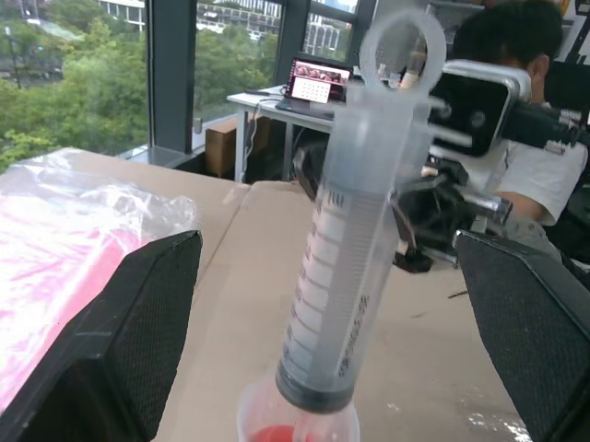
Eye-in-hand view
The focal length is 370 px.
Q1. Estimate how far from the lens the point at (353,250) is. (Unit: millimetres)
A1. approximately 143 millimetres

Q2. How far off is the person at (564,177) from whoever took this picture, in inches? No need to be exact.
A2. approximately 32 inches

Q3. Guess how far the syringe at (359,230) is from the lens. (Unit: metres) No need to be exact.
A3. approximately 0.14 metres

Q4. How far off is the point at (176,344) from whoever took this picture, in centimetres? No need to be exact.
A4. approximately 8 centimetres

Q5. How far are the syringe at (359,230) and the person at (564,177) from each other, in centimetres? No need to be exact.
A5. approximately 90 centimetres

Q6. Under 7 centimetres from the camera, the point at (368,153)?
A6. no

